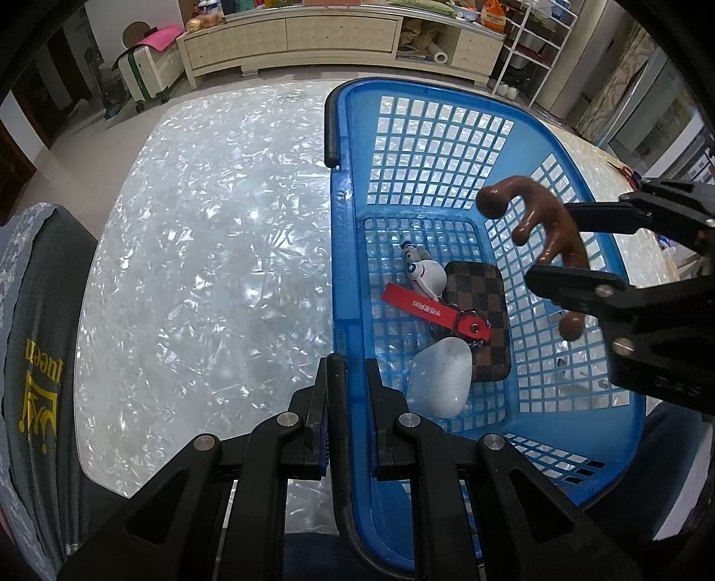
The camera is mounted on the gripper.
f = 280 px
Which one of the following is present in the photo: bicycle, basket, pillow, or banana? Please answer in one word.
Basket
What distance separates the checkered brown wallet at <492, 356> from the camera? I need it in inches. Tell me briefly.
Maybe 8.2 in.
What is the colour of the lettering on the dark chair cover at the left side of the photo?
The lettering on the chair cover is yellow.
How far back from the lens is the red key strap at <429, 308>? I need it in inches. Tell me briefly.
8.4 in from the camera.
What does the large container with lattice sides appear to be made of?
Moulded plastic
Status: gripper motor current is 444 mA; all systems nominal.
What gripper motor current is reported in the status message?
The reported gripper motor current is 444 mA.
